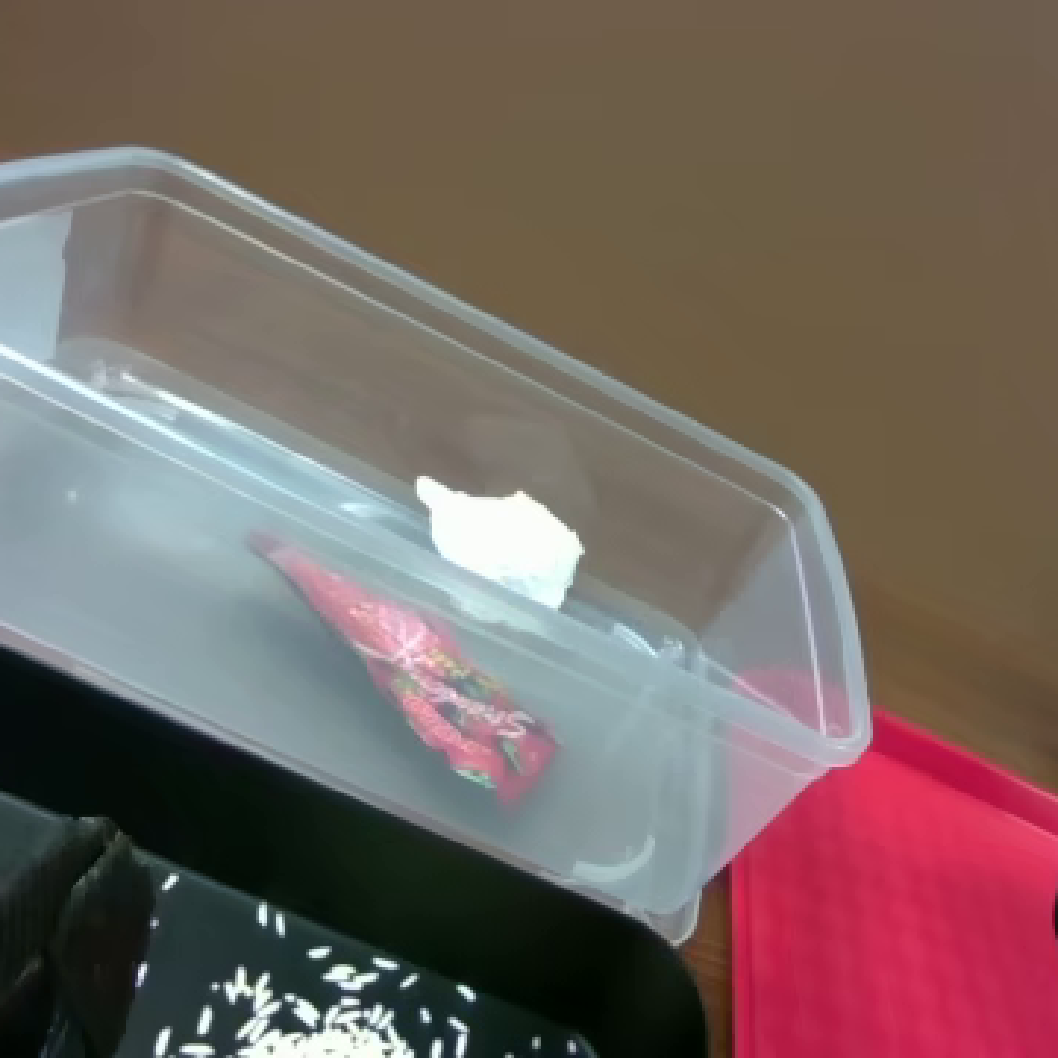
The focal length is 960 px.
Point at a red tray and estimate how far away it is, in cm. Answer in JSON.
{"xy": [900, 877], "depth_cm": 39.5}
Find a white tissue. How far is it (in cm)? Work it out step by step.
Position in the image: (501, 539)
Endpoints: (418, 495), (575, 568)
Span in pixels = sqrt((575 - 418)^2 + (568 - 495)^2) = 173 px
Real span ≈ 6.9 cm
Depth = focal length * real span / span in pixels = 960 * 6.9 / 173 = 38.3 cm
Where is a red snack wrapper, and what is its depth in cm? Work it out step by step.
Position in the image: (474, 730)
Endpoints: (287, 543), (534, 783)
Span in pixels = sqrt((534 - 287)^2 + (783 - 543)^2) = 344 px
Real span ≈ 10.0 cm
Depth = focal length * real span / span in pixels = 960 * 10.0 / 344 = 27.9 cm
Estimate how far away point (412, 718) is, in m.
0.279
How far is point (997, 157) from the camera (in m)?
0.535
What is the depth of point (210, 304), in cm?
40.1
